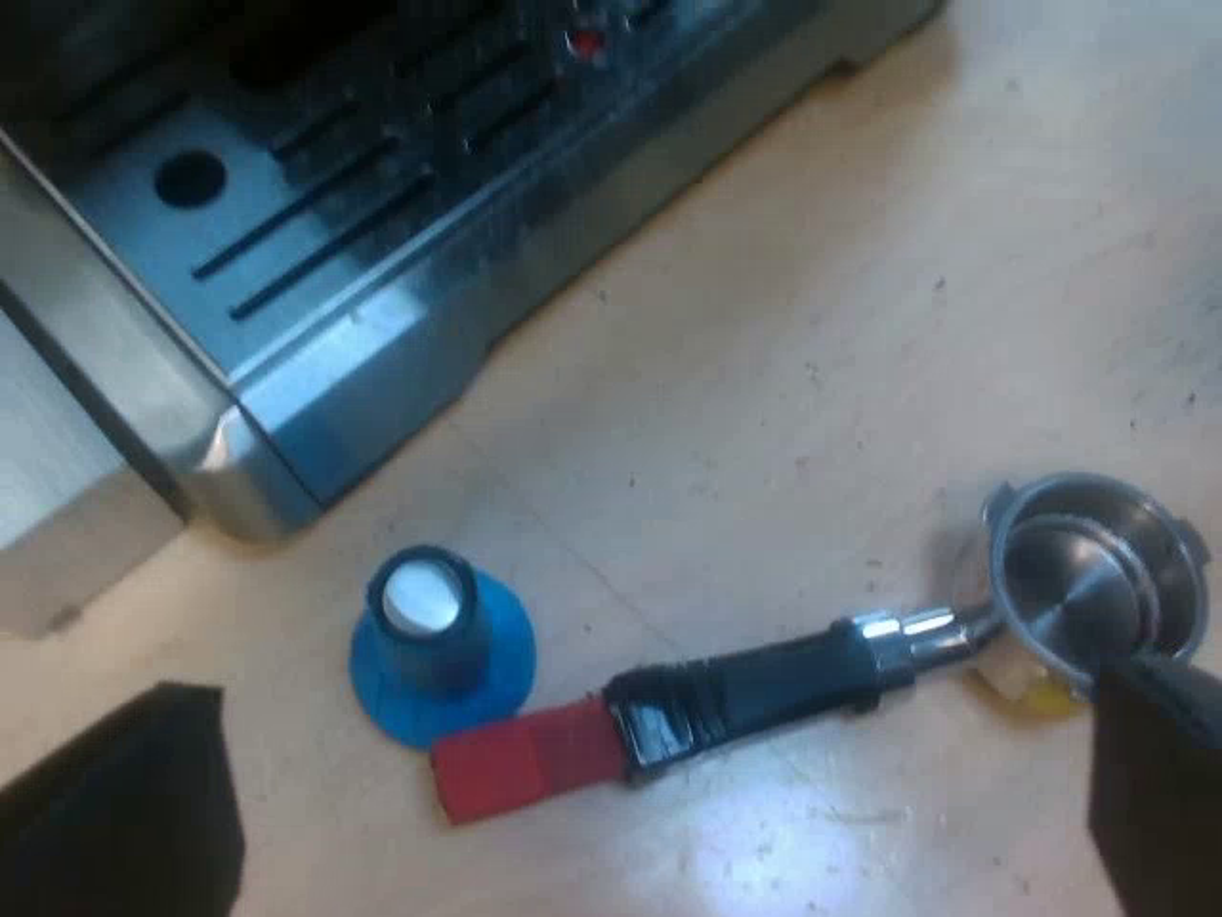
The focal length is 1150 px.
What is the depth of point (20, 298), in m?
0.295
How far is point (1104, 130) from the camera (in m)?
0.398
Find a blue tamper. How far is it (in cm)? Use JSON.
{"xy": [443, 639], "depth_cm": 25.9}
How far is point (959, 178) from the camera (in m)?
0.388
